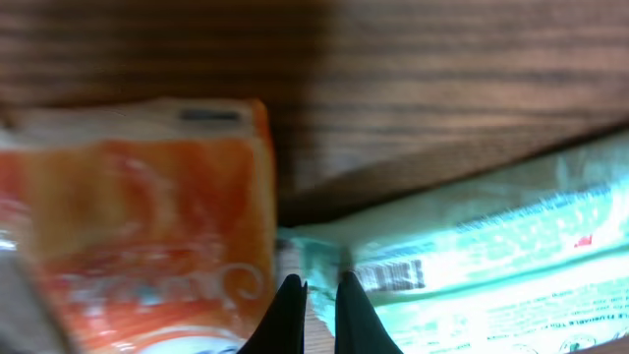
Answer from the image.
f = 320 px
**How far is the surface at 529,285 from me, looking through this camera?**
9.7 centimeters

**Tell me the distance between the camera and the surface at 128,276.**
8.1 centimeters

**What's the camera depth reading for the surface at 458,49?**
7.8 centimeters

**Straight-line distance, the surface at 295,152 to the surface at 356,66?**
2.7 centimeters

**Tell me the distance between the camera and the surface at 295,152.**
8.7 centimeters

**How far from the camera would you say the surface at 356,66 is?**
7.7 centimeters

**What is the distance between the surface at 458,49 and the surface at 128,276, measured point to point?**
10.1 centimeters

